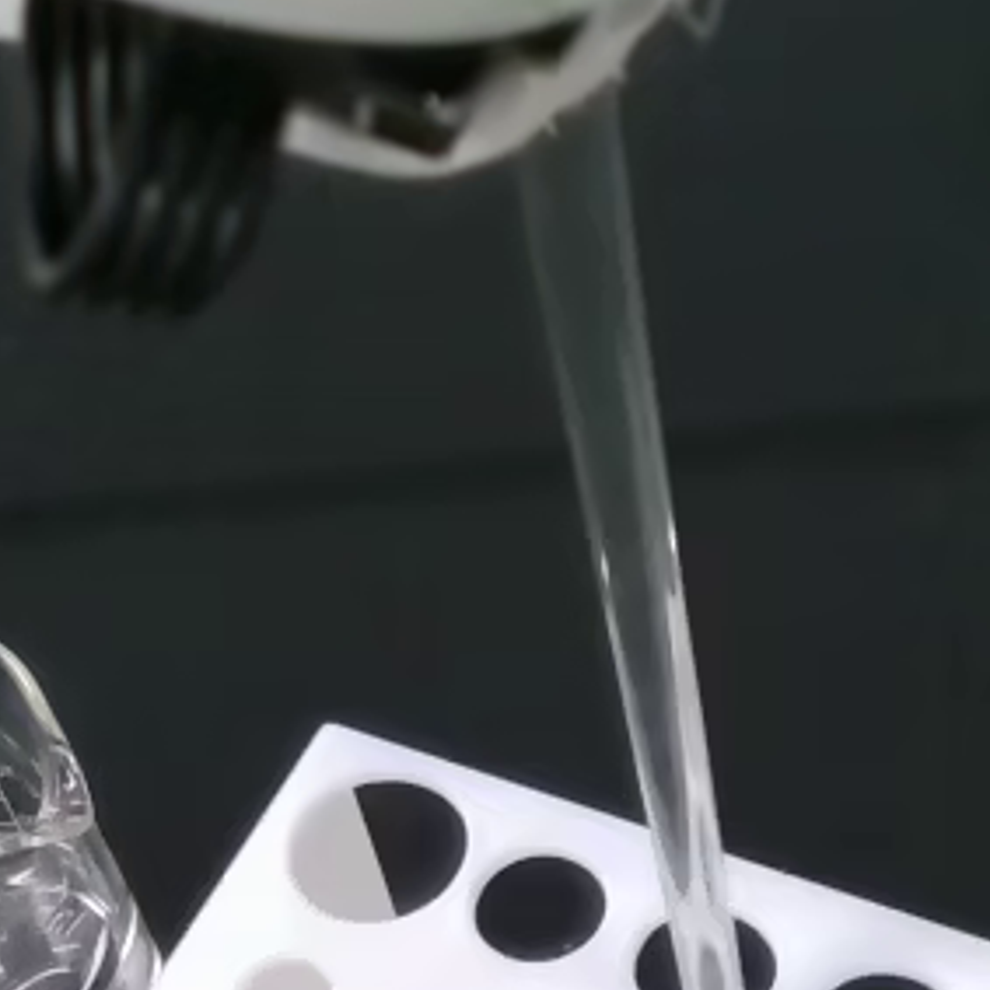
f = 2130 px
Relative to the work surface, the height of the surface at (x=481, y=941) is 3 in.
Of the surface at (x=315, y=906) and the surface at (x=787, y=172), the surface at (x=315, y=906) is higher.
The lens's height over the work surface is 15 in.
